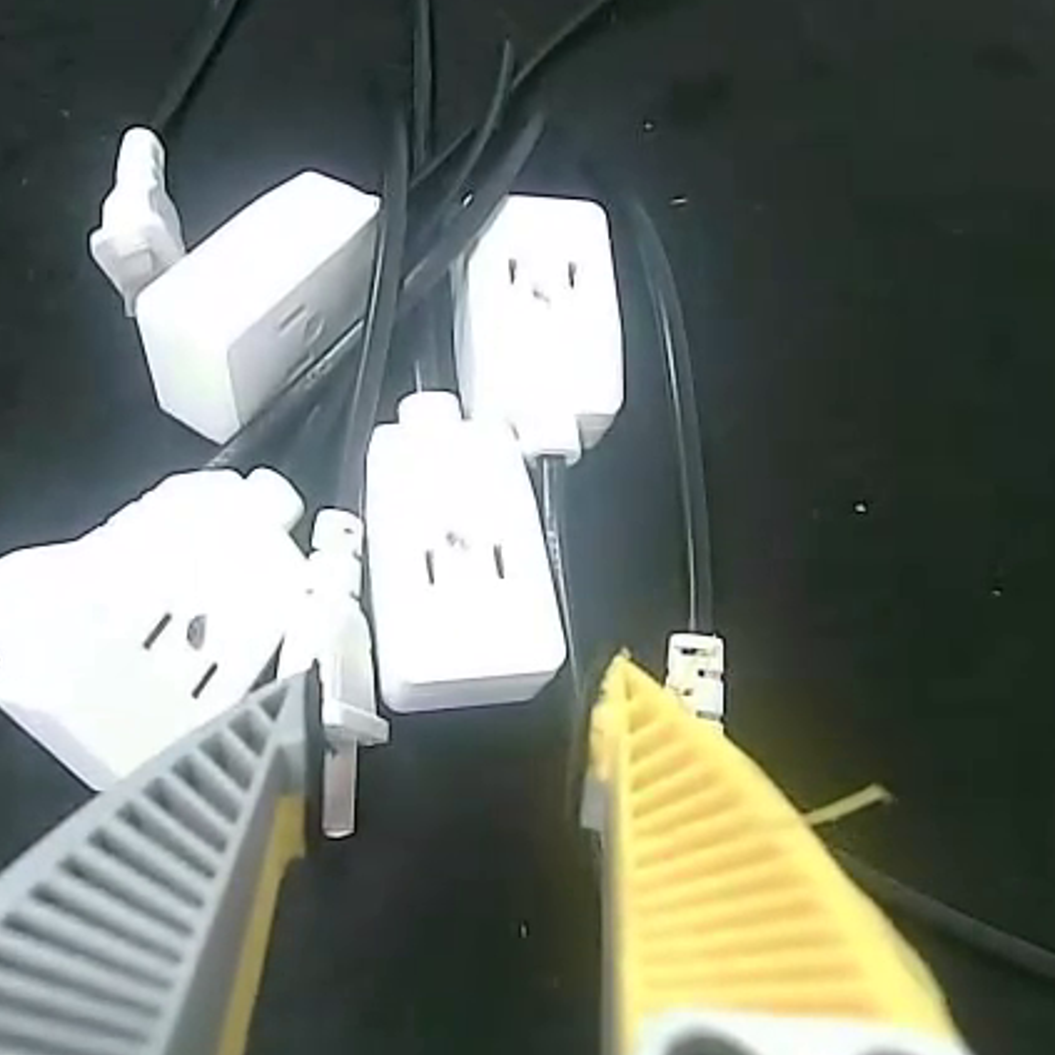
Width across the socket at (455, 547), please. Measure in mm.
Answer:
The socket at (455, 547) is approximately 31 mm in width.
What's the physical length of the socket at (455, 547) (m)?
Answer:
Based on the photo, the length of the socket at (455, 547) is estimated at 0.059 m.
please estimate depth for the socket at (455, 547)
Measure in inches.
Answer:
The camera is separated from the socket at (455, 547) by 7.7 in.
